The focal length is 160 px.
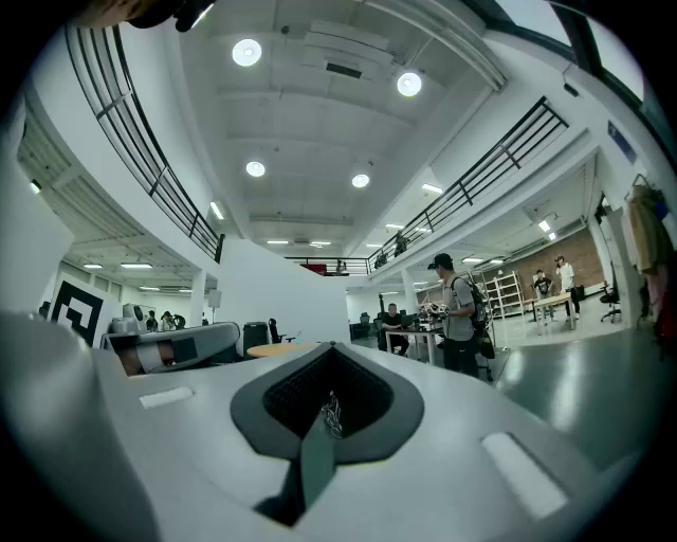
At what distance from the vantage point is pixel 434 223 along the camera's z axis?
3778mm

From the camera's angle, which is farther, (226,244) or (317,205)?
(317,205)

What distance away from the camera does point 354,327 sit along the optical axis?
633.7cm

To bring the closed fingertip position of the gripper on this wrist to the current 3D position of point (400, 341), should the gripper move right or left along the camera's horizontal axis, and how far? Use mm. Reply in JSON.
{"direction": "right", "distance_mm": 1239}

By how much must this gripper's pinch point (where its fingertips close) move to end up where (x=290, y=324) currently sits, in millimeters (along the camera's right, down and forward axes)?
(-1223, 1501, 3929)

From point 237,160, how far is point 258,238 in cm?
462.7

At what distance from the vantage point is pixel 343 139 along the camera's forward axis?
384.2cm

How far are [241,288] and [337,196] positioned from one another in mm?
4708

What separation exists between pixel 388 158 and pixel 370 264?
434.0 centimetres

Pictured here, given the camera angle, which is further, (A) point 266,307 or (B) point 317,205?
(B) point 317,205

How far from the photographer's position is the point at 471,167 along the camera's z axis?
238.2 cm

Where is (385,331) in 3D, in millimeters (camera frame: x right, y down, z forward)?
(936, 1247, 2836)

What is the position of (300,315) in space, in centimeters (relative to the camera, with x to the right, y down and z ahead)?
(-96.8, 135.6, 419.3)

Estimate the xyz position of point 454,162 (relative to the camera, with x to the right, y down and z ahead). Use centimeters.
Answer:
(277.1, -244.2, 284.1)

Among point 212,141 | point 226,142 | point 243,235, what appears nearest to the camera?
point 212,141

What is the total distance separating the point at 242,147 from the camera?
3.64 metres

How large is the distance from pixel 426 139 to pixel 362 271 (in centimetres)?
548.1

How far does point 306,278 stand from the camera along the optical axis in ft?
15.08

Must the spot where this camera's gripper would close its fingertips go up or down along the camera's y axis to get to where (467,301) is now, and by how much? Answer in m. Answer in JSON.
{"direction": "down", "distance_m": 0.239}

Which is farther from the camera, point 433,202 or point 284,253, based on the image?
point 284,253

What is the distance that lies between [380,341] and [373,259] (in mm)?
4470

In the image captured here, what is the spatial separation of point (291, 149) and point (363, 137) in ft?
6.96

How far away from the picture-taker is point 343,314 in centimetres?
455.9

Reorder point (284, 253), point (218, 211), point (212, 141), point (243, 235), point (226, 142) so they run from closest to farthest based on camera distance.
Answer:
1. point (212, 141)
2. point (226, 142)
3. point (218, 211)
4. point (243, 235)
5. point (284, 253)

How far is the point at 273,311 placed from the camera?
13.161 ft

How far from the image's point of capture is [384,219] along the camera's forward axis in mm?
6814

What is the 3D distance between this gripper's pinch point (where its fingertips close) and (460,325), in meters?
1.61
